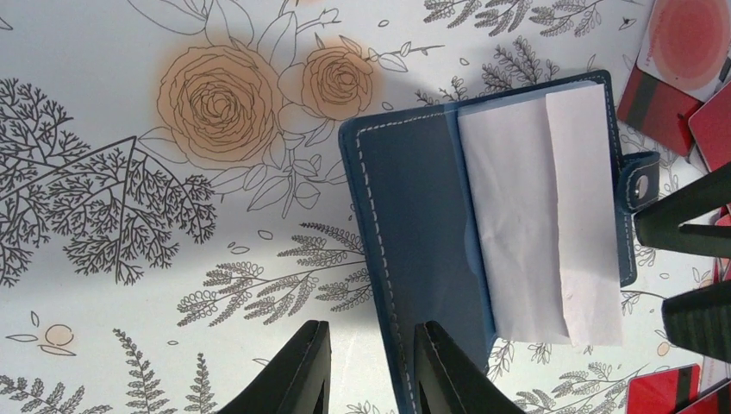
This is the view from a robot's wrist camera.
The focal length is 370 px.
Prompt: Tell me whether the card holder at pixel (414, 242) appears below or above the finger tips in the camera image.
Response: above

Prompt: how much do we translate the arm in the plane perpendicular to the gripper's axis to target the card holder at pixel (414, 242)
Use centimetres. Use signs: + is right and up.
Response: (1.2, 1.3)

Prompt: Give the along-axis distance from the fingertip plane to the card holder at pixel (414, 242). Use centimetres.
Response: 2.7

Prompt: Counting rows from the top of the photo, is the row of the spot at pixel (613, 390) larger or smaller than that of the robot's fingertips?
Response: larger

